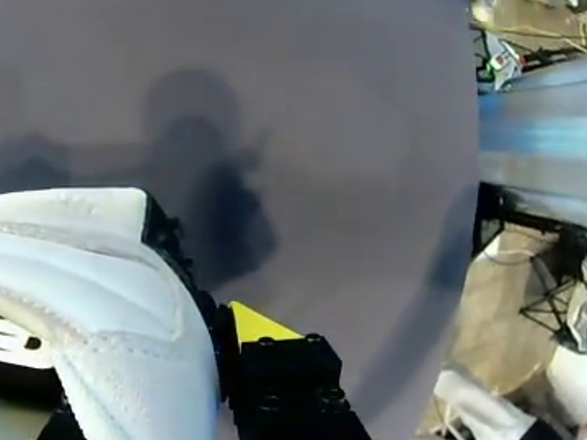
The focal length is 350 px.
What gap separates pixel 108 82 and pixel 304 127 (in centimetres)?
21.9

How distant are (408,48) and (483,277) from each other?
1.565 meters

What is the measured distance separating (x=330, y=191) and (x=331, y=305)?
5.69 inches

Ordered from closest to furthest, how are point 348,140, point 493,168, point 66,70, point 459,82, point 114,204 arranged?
1. point 114,204
2. point 66,70
3. point 348,140
4. point 459,82
5. point 493,168

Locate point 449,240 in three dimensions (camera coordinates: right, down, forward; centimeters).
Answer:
(23.0, 3.5, 46.9)

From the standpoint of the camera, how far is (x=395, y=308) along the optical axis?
0.464m

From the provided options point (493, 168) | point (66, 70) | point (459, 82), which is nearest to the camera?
point (66, 70)

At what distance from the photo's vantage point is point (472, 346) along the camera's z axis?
1736mm

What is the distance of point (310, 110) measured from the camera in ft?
1.216

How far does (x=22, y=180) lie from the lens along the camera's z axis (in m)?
0.291

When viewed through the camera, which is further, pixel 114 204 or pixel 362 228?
pixel 362 228

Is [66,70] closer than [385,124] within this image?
Yes

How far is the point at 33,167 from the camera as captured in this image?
29.3 centimetres

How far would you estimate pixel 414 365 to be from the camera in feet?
1.669

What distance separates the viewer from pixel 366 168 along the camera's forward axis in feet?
1.328

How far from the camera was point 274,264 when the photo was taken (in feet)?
1.299

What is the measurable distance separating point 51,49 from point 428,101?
1.527 feet

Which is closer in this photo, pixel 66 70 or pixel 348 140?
pixel 66 70

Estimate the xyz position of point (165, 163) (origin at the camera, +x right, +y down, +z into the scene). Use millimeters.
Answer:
(-132, -58, 337)

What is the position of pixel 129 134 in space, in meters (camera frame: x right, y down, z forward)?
(-0.168, -0.088, 0.319)

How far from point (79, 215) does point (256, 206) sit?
277 millimetres

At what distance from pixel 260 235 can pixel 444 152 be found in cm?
27.3

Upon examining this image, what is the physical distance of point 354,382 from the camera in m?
0.477
